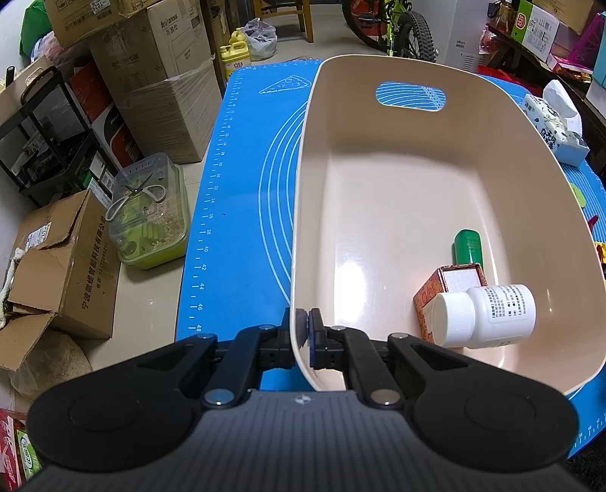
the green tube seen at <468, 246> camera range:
0.22 meters
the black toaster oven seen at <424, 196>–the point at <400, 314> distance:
Not visible
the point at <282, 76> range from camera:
0.43 meters
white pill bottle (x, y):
<489, 316>
